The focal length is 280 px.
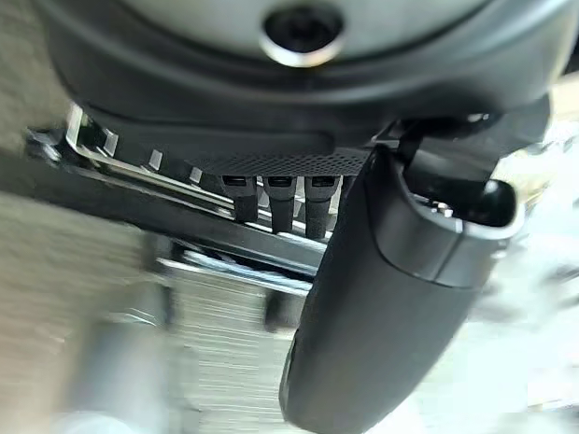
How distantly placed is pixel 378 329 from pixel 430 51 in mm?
55

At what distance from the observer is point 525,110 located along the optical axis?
0.050 meters

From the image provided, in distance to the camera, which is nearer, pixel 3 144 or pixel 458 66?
pixel 458 66

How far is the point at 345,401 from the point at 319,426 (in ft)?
0.060

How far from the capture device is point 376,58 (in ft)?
0.147

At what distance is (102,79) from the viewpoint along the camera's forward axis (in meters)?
0.053

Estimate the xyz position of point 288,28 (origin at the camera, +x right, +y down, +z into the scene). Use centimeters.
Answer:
(0.0, -2.7, 4.2)

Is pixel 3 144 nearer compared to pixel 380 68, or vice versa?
pixel 380 68

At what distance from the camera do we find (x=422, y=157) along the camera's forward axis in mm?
52

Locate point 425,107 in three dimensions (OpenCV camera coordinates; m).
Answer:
(0.023, -0.019, 0.048)

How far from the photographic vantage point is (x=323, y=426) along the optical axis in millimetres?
87

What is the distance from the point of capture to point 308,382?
0.082 metres

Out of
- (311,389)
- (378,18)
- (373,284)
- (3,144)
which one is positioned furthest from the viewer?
(3,144)

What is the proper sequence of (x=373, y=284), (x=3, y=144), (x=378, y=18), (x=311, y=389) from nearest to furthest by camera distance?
(x=378, y=18) → (x=373, y=284) → (x=311, y=389) → (x=3, y=144)

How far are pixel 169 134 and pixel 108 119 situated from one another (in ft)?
0.040

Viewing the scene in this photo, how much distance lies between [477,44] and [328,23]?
21mm

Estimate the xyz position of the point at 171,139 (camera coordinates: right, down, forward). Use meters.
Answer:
(-0.026, -0.017, 0.065)

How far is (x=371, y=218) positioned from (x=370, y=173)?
1.0 centimetres

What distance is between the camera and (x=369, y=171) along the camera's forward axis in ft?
0.202

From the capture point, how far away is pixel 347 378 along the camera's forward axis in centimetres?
7.4

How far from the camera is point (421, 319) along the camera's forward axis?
6.0 cm

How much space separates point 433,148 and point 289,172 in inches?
1.96

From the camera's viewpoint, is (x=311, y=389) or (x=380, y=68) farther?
(x=311, y=389)
